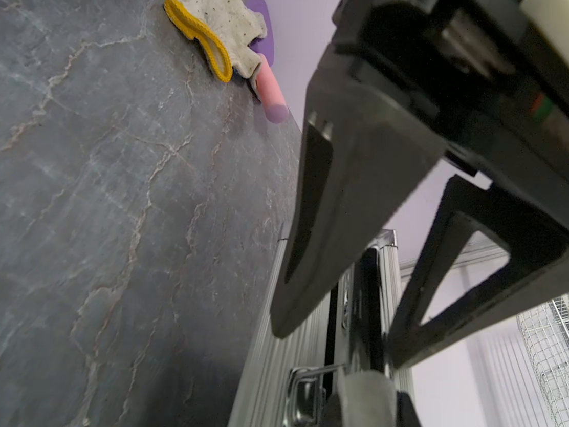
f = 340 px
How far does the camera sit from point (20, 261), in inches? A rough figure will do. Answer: 7 inches
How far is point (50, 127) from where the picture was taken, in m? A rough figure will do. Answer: 0.20 metres
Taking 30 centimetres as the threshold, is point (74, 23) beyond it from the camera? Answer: No
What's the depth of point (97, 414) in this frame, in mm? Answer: 181 millimetres
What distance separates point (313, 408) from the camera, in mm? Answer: 115 millimetres
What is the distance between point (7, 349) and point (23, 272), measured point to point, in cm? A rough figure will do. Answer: 3 centimetres
